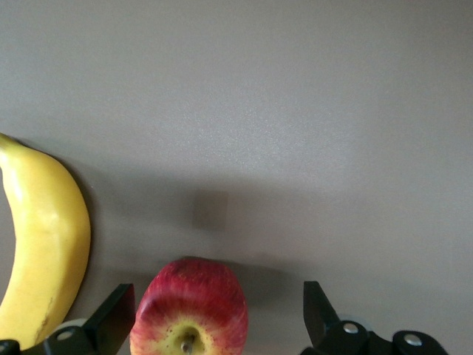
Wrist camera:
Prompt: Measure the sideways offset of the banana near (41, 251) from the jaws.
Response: left 11.0 cm

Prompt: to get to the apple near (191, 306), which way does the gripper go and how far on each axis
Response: left 1.7 cm / down 0.8 cm / back 0.4 cm

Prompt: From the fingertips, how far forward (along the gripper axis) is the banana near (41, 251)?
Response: 1.0 cm

